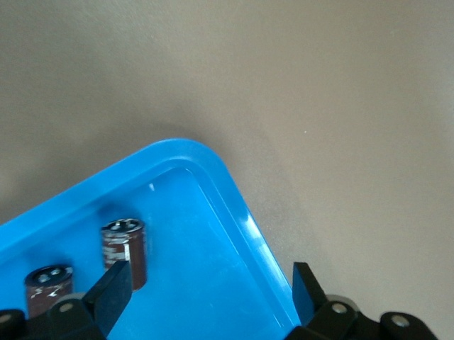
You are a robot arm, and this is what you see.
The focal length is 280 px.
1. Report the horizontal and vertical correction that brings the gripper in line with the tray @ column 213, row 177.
Right 0 millimeters; up 58 millimeters
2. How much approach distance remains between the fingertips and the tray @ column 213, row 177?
Approximately 22 millimeters
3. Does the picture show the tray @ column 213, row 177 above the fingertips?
Yes
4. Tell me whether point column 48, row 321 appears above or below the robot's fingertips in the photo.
Below
